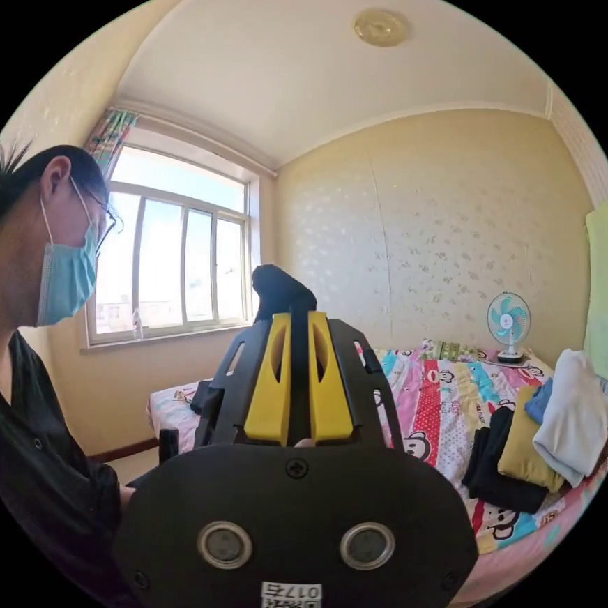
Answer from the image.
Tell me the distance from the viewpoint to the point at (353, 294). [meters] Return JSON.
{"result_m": 2.08}

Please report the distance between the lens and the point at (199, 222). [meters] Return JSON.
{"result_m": 2.00}

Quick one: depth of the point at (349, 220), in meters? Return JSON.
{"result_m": 2.06}

